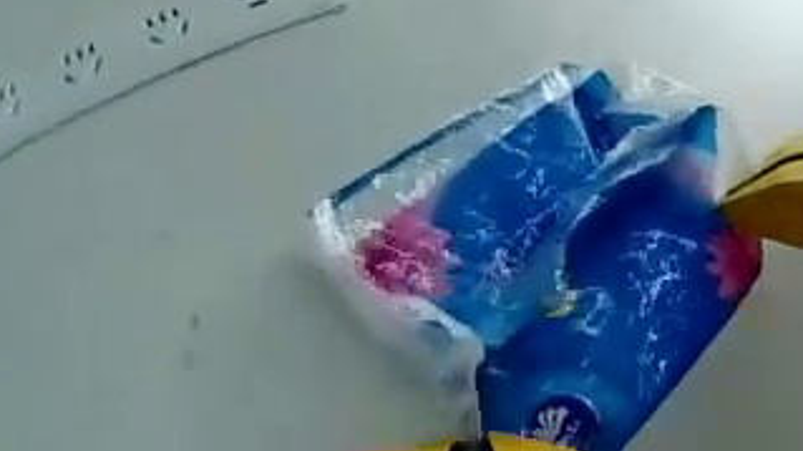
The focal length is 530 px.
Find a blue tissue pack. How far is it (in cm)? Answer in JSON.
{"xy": [542, 253], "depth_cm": 14.6}
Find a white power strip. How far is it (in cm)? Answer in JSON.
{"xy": [106, 64], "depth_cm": 17.5}
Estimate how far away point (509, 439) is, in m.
0.107
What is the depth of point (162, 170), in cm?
15.4
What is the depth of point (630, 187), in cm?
15.8
